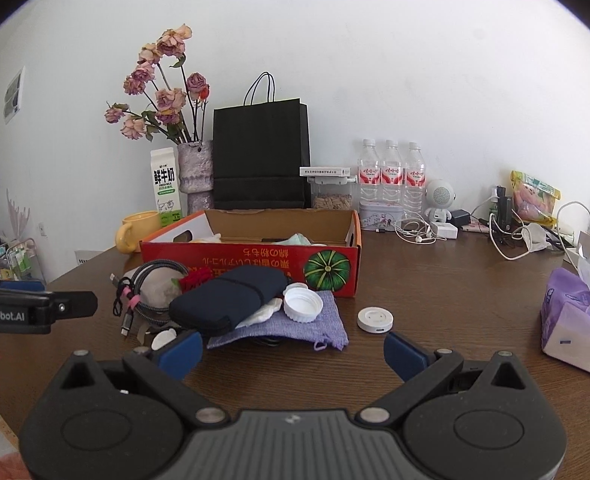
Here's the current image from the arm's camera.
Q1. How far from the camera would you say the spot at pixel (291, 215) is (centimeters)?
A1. The distance from the camera to the spot at pixel (291, 215) comes out to 56.6 cm.

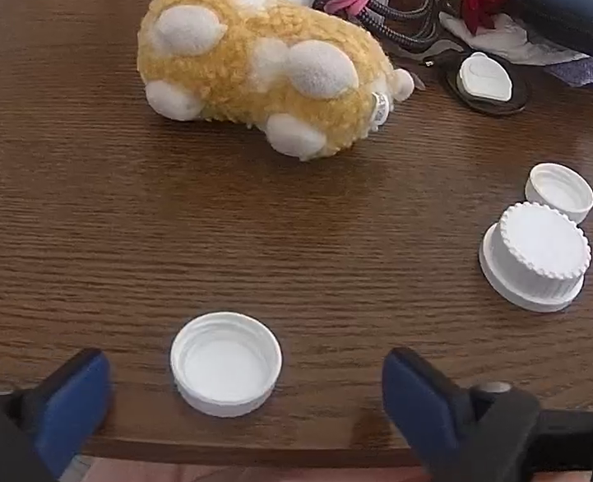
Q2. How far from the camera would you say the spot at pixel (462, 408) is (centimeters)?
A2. The distance from the camera to the spot at pixel (462, 408) comes out to 11.0 cm.

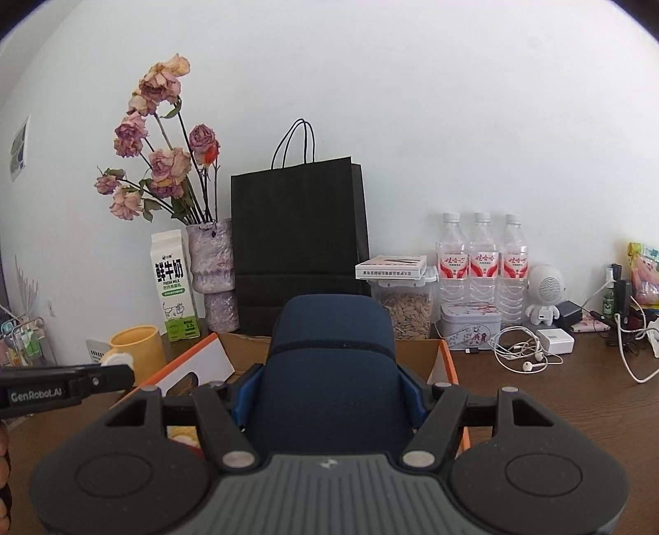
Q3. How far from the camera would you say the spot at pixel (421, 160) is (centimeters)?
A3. The distance from the camera to the spot at pixel (421, 160) comes out to 53.9 cm.

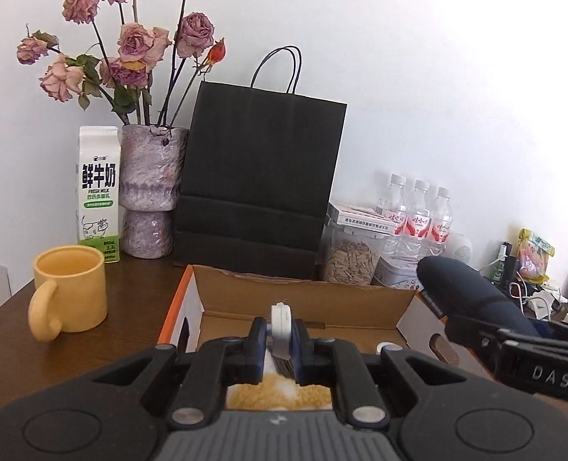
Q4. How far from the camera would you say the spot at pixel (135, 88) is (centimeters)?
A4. The distance from the camera to the spot at pixel (135, 88) comes out to 41.2 cm.

